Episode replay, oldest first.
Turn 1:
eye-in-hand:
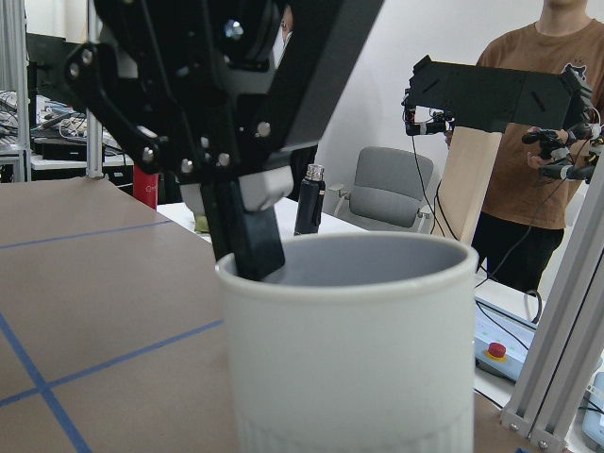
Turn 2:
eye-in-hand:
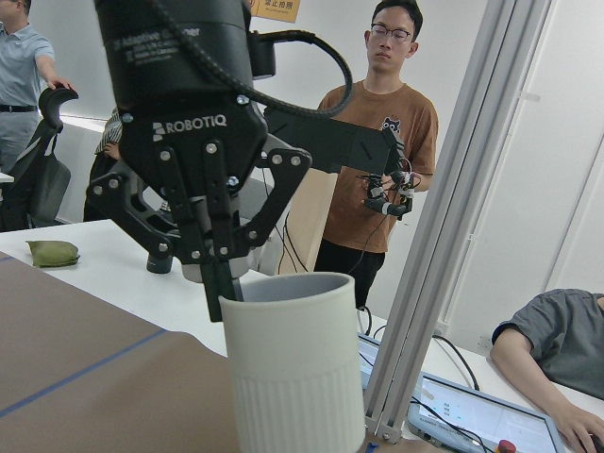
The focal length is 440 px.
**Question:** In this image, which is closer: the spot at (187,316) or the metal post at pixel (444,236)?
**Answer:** metal post at pixel (444,236)

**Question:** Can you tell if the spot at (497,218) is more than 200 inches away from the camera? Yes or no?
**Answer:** No

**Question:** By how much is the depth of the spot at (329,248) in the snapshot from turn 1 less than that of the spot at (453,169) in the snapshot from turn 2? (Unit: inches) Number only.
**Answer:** 13.9

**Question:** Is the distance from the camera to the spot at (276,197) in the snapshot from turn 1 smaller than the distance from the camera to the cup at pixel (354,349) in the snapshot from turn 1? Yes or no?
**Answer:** No

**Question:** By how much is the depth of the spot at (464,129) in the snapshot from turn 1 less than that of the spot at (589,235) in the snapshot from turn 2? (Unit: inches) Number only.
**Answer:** 41.4

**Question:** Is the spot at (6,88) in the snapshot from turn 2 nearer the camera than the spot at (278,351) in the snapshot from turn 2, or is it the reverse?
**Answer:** spot at (278,351) in the snapshot from turn 2

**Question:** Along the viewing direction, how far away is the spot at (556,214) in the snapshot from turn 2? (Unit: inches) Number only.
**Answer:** 87.3

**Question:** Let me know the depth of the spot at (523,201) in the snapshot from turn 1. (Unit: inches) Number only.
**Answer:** 56.2

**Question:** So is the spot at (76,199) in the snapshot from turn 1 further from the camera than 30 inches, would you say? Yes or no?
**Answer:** Yes

